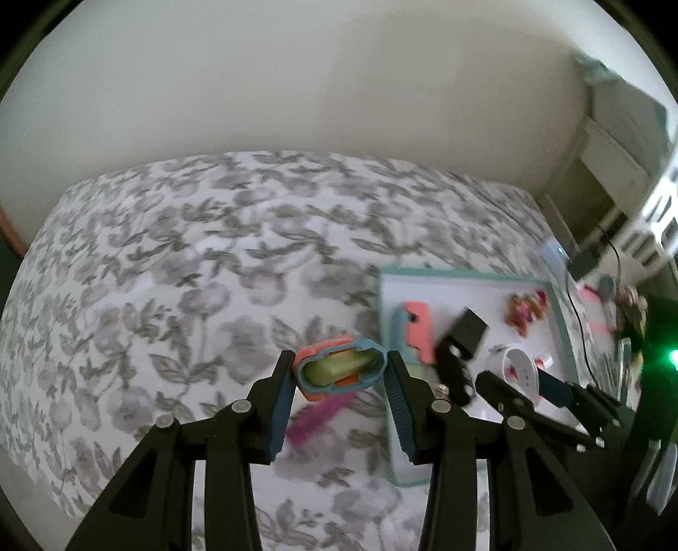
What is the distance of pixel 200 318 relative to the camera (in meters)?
0.270

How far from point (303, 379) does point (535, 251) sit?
19.25 inches

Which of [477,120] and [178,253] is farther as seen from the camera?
[477,120]

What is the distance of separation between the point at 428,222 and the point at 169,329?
384mm

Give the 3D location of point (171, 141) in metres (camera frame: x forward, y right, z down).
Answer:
(0.417, -0.365, -0.329)

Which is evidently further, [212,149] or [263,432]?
[212,149]

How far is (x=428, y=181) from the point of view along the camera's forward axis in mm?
436

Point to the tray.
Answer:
(386, 305)

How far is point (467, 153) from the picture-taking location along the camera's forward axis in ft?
1.556

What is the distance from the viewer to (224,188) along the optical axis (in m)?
0.382

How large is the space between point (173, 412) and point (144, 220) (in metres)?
0.318

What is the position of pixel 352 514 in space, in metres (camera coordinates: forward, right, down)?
(0.183, 0.014, 0.215)

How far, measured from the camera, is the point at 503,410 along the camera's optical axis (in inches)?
4.71

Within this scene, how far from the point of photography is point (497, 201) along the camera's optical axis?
44.3 cm

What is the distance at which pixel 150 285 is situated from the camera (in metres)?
0.279

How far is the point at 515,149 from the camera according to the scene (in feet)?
1.449

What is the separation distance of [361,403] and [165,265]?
29.1 cm

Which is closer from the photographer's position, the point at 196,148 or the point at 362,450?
the point at 362,450
